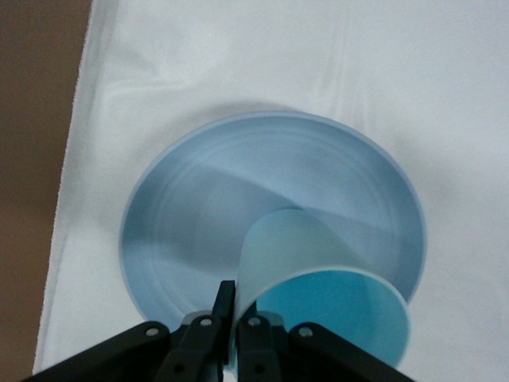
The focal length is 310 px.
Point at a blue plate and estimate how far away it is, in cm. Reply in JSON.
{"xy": [244, 167], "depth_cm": 19.6}
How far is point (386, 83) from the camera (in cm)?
18.5
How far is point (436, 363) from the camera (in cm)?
26.5
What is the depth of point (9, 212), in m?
0.21
